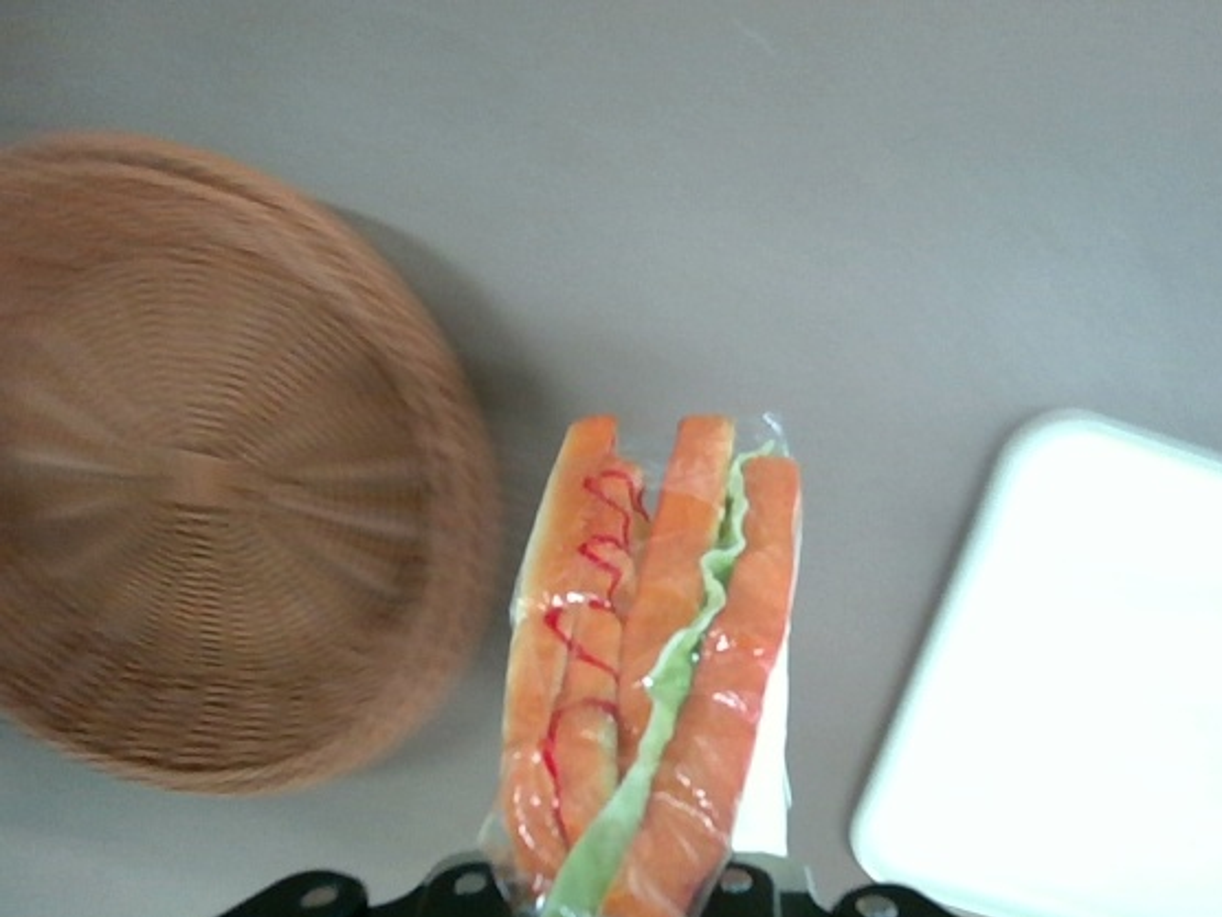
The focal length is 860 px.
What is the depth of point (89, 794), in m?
0.473
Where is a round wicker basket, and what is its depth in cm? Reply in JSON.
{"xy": [251, 489], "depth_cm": 40.7}
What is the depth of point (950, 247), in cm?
38.0
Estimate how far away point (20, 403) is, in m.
0.403
